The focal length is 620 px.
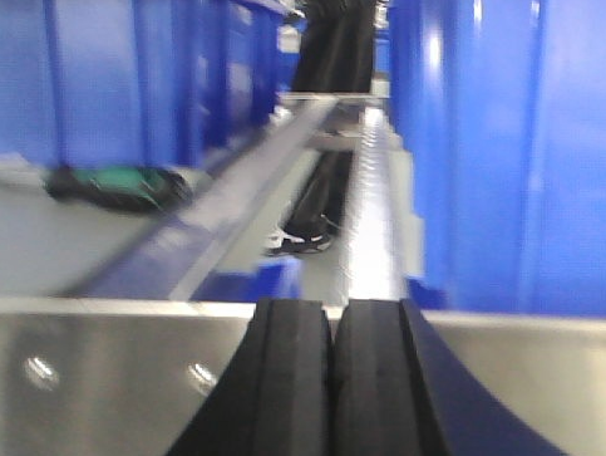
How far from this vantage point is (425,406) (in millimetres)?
81

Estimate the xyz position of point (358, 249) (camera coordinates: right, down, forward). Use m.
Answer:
(0.027, 0.010, 0.306)

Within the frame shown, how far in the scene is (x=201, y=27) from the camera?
0.51 meters

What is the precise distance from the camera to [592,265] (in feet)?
0.78

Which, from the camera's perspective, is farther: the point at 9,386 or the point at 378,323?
the point at 9,386

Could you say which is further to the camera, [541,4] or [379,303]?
[541,4]

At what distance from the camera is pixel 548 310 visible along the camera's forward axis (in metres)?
0.24

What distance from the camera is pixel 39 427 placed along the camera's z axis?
0.23 meters

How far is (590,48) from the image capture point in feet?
0.69

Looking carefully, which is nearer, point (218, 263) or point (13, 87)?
point (218, 263)

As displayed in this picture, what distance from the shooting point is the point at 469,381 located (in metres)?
0.09

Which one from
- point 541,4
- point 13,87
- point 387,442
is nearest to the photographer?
point 387,442

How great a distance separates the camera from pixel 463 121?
235 millimetres

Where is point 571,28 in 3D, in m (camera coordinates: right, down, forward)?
(0.094, -0.070, 0.210)

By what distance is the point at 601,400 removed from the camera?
217 millimetres

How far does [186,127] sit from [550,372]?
1.209ft

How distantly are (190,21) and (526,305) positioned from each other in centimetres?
36.6

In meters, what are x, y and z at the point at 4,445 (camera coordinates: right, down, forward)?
(-0.105, 0.076, 0.234)

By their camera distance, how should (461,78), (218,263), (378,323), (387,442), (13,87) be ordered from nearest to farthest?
1. (387,442)
2. (378,323)
3. (461,78)
4. (218,263)
5. (13,87)

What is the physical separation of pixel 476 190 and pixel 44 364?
172 millimetres

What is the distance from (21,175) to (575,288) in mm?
429

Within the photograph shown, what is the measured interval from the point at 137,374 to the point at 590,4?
205 mm

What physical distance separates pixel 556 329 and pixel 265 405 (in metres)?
0.17
